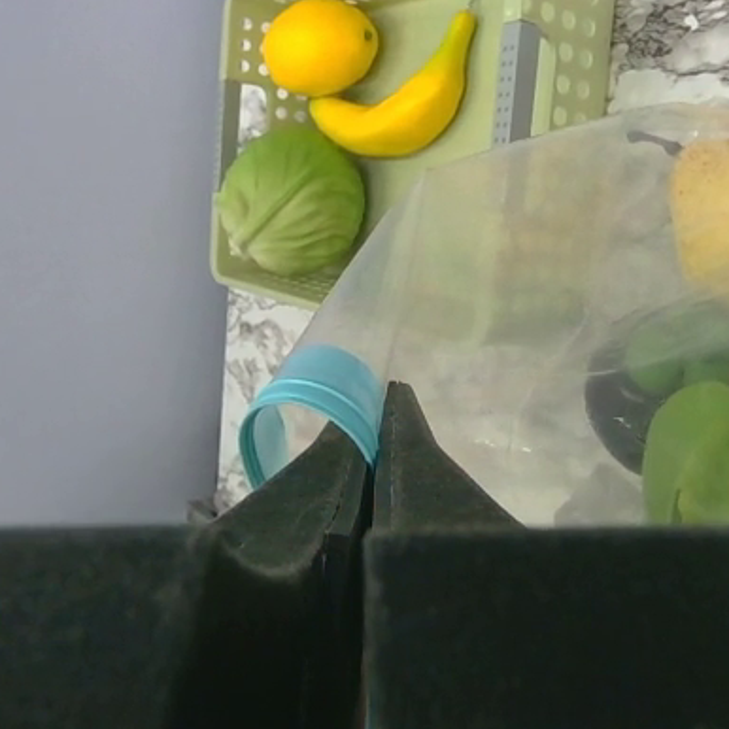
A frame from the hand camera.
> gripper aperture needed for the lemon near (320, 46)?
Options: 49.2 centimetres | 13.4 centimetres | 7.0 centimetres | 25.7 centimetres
7.0 centimetres
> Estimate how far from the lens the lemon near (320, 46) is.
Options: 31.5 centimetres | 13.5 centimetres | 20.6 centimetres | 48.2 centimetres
48.2 centimetres
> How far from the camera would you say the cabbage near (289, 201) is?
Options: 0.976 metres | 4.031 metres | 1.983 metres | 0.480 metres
0.480 metres
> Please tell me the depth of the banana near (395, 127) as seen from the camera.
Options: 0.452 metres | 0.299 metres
0.452 metres
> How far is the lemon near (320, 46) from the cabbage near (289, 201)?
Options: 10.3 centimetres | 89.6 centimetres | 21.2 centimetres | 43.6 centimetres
10.3 centimetres
